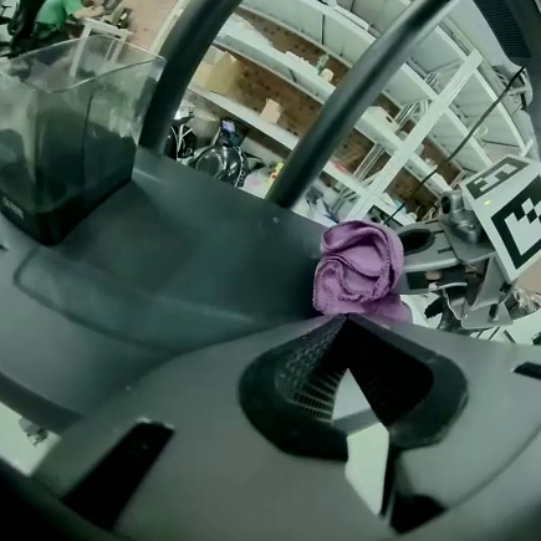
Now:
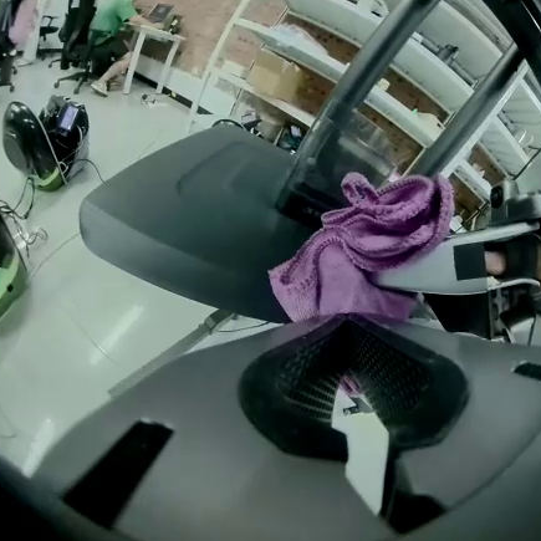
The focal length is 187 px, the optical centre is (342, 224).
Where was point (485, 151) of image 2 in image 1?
[439, 146]
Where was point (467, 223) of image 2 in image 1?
[422, 218]
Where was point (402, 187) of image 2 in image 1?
moved
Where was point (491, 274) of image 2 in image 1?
moved
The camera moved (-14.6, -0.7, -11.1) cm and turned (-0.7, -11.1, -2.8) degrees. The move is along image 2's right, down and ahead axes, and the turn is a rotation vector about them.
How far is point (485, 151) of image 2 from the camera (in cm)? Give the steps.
Same point in image 1: (439, 146)
Lens distortion: too large to triangulate
Depth by eye ≈ 169.0 cm
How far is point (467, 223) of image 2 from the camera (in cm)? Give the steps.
Same point in image 1: (422, 218)
Lens distortion: too large to triangulate
Depth by eye ≈ 200.7 cm
